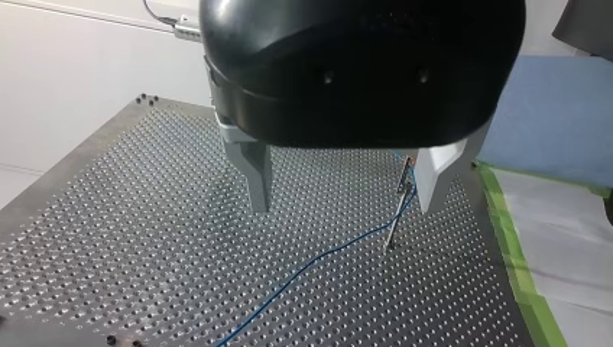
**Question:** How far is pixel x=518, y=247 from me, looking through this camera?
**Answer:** 79 cm.

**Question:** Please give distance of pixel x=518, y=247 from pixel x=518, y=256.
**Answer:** 3 cm.

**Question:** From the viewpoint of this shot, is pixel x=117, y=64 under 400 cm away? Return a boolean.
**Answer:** True

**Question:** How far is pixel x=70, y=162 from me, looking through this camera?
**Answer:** 78 cm.

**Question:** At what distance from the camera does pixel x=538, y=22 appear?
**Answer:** 149 cm.

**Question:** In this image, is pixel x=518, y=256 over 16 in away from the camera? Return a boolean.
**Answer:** True

